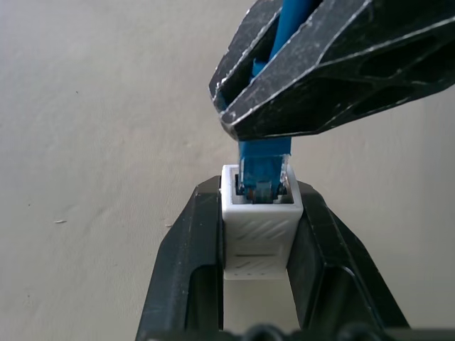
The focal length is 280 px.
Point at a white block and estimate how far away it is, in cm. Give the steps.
Position in the image: (259, 230)
Endpoints: (224, 222), (298, 222)
Apparent size = 298 - 224 = 74 px
Physical size ≈ 1.9 cm
Distance from the camera = focal length · physical size / apparent size = 280 · 1.9 / 74 = 7.2 cm
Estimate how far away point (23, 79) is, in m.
0.107
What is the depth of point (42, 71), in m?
0.110
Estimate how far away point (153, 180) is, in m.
0.107
